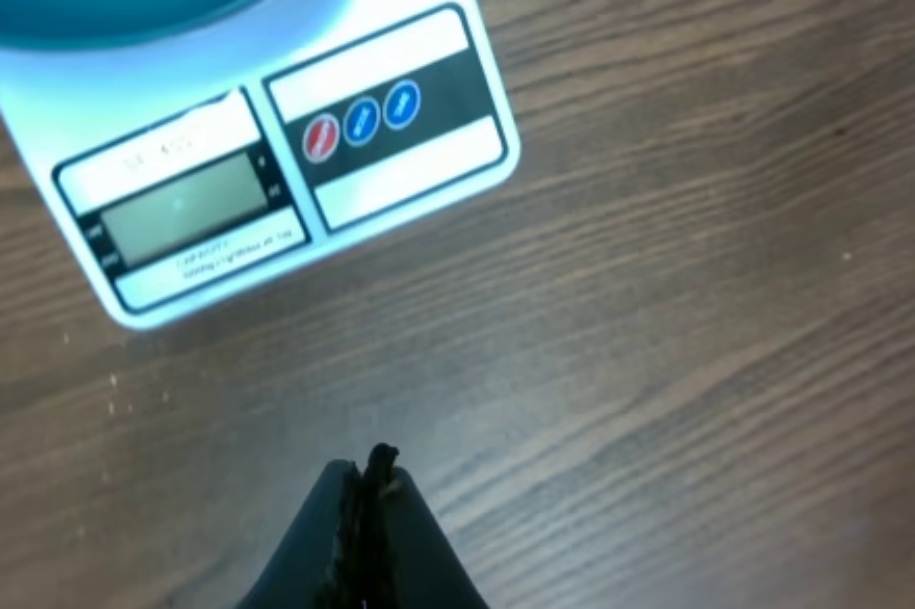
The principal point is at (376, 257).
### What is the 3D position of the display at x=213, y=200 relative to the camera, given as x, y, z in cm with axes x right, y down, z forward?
(-5.3, -1.9, 22.1)

